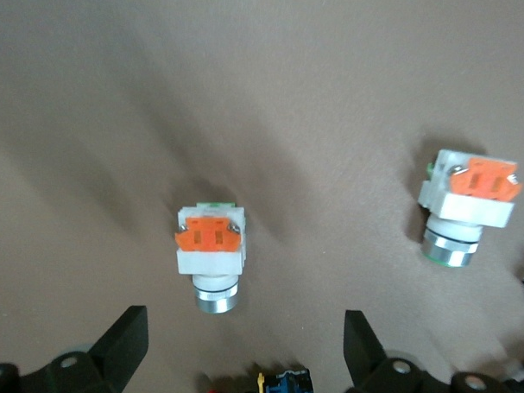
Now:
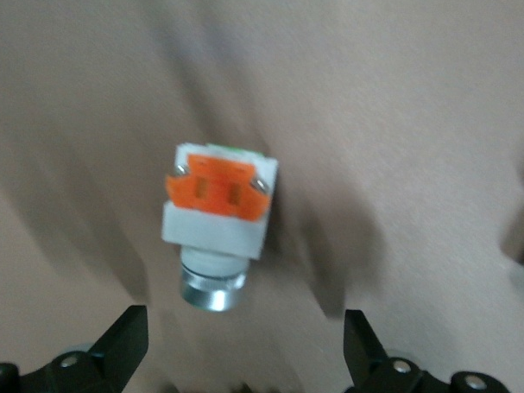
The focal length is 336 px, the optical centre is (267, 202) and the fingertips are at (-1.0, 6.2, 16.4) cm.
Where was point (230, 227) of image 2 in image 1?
[220, 258]
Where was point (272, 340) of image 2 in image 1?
[267, 327]
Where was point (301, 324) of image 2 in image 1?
[285, 311]
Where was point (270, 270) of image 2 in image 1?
[255, 277]
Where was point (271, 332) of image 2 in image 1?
[265, 320]
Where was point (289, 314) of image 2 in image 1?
[275, 305]
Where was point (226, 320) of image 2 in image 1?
[231, 316]
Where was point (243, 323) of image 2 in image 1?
[243, 318]
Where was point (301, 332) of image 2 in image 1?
[286, 317]
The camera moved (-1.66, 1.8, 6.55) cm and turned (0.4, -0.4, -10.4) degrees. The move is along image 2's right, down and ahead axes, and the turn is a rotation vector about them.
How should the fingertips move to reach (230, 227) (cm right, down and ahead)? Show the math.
In image 1: (220, 258)
Lens distortion: small
With the camera's turn undone = (220, 258) rotated by (-0.4, 0.4, 10.4) degrees = (213, 251)
Disparity in y = 251 - 227 = 24 px
Pixels from centre = 251 - 202 = 49 px
Depth = (focal length * move down - pixels from centre * move ahead) / disparity = (336 * 1.8 - 49 * 6.55) / 24 = (604.8 - 320.95) / 24 = 283.85 / 24 = 11.8 cm
Right of the camera = (x - centre x) * depth / focal length = (230 - 267) * 11.8 / 336 = -1.3 cm
Down from the camera = (y - centre y) * depth / focal length = (227 - 202) * 11.8 / 336 = 0.9 cm
From the fingertips = (right, down, depth) - fingertips = (-1.3, 0.9, 11.8) - (-1.0, 6.2, 16.4) = (-0.3, -5.3, -4.6) cm
Is that point where the fingertips would close? no
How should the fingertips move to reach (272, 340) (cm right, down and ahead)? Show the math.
In image 1: (267, 327)
Lens distortion: small
With the camera's turn undone = (267, 327) rotated by (-0.4, 0.4, 10.4) degrees = (247, 328)
Disparity in x = 247 - 272 = -25 px
Pixels from centre = 247 - 267 = -20 px
Depth = (focal length * move right - pixels from centre * move ahead) / disparity = (336 * (-1.66) - (-20) * 6.55) / (-25) = (-557.76 - (-131)) / (-25) = -426.76 / (-25) = 17.1 cm
Right of the camera = (x - centre x) * depth / focal length = (272 - 267) * 17.1 / 336 = 0.3 cm
Down from the camera = (y - centre y) * depth / focal length = (340 - 202) * 17.1 / 336 = 7.0 cm
From the fingertips = (right, down, depth) - fingertips = (0.3, 7.0, 17.1) - (-1.0, 6.2, 16.4) = (1.3, 0.8, 0.7) cm
Is that point where the fingertips would close? maybe
